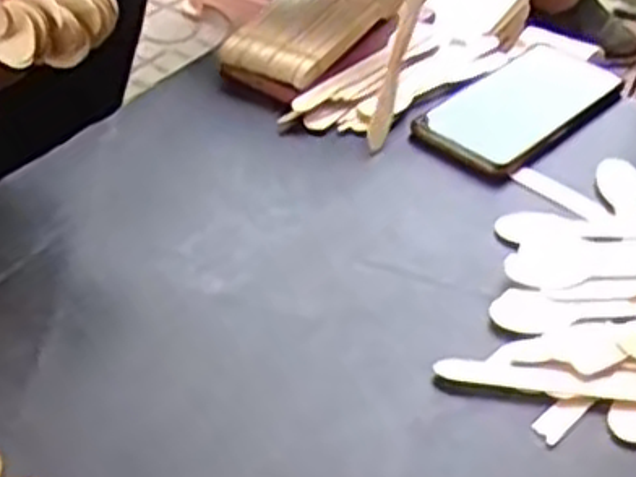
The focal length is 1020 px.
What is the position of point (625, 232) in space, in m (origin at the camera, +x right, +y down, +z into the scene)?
(0.185, -0.003, 0.612)

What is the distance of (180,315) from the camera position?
53.6 cm

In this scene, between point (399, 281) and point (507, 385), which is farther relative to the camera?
point (399, 281)

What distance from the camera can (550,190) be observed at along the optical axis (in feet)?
2.12

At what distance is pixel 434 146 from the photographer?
2.208 ft

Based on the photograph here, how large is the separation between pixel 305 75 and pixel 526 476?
33.1 centimetres

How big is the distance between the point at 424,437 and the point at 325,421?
1.90 inches

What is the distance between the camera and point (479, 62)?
77.1cm

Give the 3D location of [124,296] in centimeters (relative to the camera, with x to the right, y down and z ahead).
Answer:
(-10.6, 3.1, 55.3)

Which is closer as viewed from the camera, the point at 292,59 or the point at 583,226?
the point at 583,226

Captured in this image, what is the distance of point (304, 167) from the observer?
0.65 m

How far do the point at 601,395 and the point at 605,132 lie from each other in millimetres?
243

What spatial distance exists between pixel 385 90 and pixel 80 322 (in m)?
0.26

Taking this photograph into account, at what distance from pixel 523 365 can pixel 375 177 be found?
179 mm

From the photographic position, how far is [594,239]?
0.60 metres

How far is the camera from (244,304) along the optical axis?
0.55 meters

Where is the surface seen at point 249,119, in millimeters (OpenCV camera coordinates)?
(-47, -81, 691)

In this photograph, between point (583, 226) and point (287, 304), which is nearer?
point (287, 304)

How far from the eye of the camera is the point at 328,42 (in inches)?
28.26

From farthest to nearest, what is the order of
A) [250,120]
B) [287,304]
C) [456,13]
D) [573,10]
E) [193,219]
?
[573,10] → [456,13] → [250,120] → [193,219] → [287,304]

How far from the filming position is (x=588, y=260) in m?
0.58

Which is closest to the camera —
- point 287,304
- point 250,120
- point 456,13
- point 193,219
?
point 287,304

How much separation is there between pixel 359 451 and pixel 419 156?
0.826 ft
